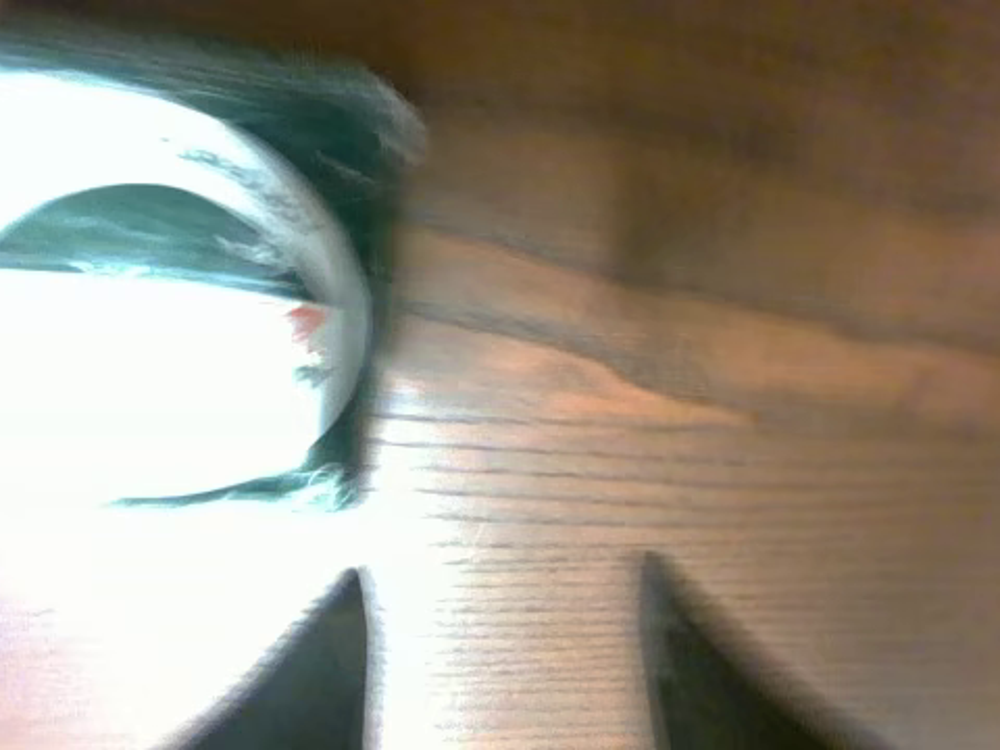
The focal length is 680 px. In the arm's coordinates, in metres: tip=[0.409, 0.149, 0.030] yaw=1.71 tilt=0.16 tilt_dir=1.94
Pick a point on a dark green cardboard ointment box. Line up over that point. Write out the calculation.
Dark green cardboard ointment box: pixel (313, 107)
Spot straight below the gripper: (453, 471)
Offset right in the picture ≈ -0.019 m
Offset up in the picture ≈ 0.067 m
Picture right, in the arm's axes = (cos(yaw), sin(yaw)) = (cos(1.71), sin(1.71)) = (-0.139, 0.990)
Picture up, in the arm's axes = (-sin(yaw), cos(yaw)) = (-0.990, -0.139)
Move = offset right · picture right + offset up · picture up = -0.019 · (-0.139, 0.990) + 0.067 · (-0.990, -0.139) = (-0.064, -0.028) m
Goal = tip + move = (0.409, 0.149) + (-0.064, -0.028) = (0.345, 0.121) m
Length of the move = √((-0.064)² + (-0.028)²) = 0.070 m
Already lined up (within 0.02 m)? 0.070 ≥ 0.02, so no
